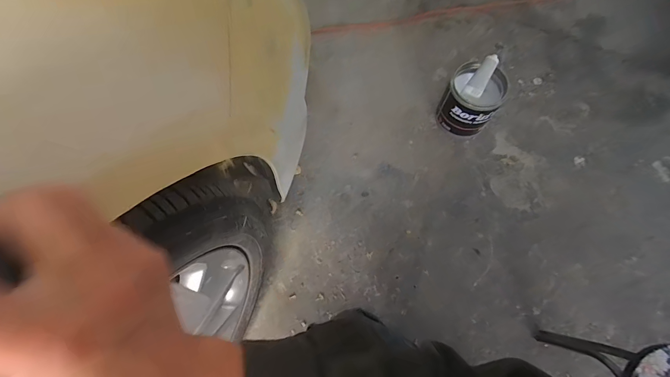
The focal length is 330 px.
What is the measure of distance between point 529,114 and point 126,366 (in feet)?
3.939

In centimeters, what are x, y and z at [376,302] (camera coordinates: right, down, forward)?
(10.2, 28.2, 80.8)

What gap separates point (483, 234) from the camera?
2.849 ft

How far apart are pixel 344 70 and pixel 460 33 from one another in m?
0.459

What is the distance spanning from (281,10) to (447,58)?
841mm

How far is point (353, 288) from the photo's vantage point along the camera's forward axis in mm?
821

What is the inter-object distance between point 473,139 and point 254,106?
78.3cm

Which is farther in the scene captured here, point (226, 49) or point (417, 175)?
point (417, 175)

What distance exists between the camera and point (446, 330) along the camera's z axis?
77.1cm

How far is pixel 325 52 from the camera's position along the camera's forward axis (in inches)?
39.88

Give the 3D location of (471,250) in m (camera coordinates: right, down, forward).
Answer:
(0.361, 0.164, 0.858)

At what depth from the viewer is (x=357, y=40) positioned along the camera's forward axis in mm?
992

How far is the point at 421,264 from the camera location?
839 millimetres

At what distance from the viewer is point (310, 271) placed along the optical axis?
835 mm

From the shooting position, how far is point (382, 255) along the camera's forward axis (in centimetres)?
83.5

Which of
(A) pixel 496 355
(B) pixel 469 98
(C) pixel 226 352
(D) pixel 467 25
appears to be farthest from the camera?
(D) pixel 467 25

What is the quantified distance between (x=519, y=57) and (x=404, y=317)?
0.920 metres

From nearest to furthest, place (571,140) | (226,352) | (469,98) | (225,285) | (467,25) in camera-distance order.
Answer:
(226,352)
(225,285)
(469,98)
(571,140)
(467,25)

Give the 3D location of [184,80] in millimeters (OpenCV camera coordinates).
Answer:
(-126, -90, 271)

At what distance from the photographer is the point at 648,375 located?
0.554m

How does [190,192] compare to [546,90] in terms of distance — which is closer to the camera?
[190,192]

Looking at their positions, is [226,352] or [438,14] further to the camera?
[438,14]

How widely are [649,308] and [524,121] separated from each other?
59.4cm
